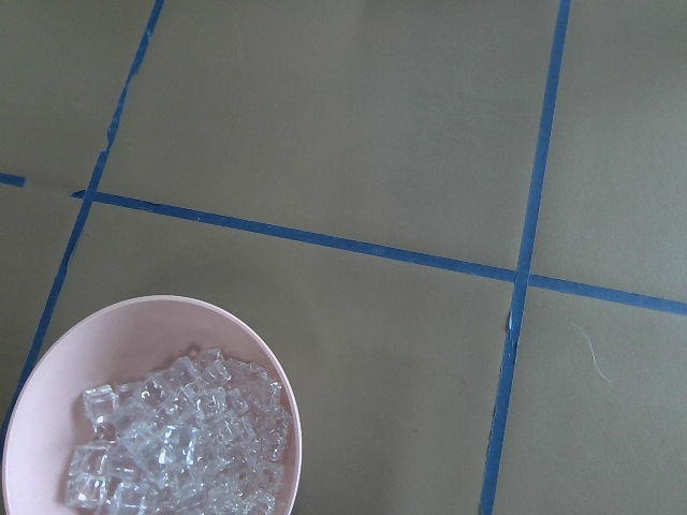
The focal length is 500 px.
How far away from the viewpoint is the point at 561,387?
0.390 meters

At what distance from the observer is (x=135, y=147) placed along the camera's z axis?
0.480 m

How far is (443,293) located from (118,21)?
433 mm

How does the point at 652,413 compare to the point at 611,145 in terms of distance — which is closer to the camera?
the point at 652,413

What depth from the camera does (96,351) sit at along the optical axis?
14.50 inches

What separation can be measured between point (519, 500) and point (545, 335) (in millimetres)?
128

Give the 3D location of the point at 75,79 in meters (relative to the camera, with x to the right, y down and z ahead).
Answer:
(-0.274, -0.180, 0.505)

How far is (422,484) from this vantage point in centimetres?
38.6

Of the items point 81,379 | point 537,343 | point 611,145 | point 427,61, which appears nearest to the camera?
point 81,379

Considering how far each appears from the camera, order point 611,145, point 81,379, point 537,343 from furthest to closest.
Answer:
1. point 611,145
2. point 537,343
3. point 81,379

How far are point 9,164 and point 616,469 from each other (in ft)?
1.989

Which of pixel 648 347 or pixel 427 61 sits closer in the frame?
pixel 648 347

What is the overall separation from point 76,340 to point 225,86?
0.273 meters

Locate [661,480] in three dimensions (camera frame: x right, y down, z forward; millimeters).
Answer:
(237, 168, 369)

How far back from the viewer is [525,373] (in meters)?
0.396

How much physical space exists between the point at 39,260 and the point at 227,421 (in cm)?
24.9

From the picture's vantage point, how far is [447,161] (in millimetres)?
442

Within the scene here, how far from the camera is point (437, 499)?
1.253 feet

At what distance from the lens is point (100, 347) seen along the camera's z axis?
14.50 inches

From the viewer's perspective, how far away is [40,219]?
1.553 feet

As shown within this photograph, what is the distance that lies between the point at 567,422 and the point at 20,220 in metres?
0.518

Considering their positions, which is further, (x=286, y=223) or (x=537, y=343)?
(x=286, y=223)

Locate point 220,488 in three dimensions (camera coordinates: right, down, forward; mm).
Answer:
(-90, 168, 358)
